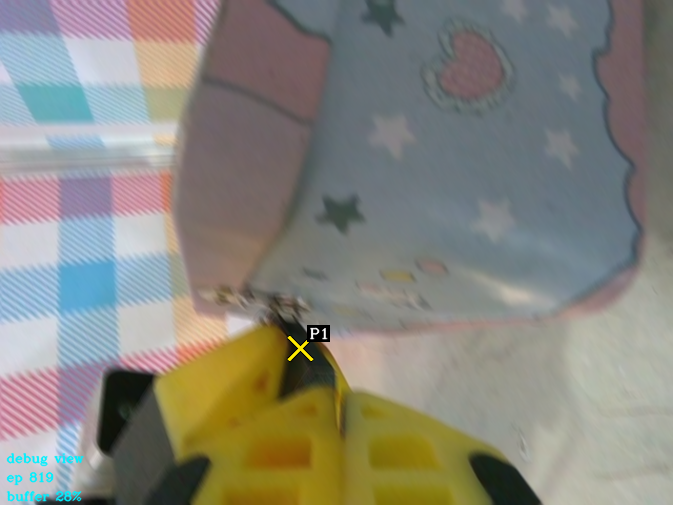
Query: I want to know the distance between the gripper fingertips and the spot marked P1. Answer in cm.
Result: 2.1 cm
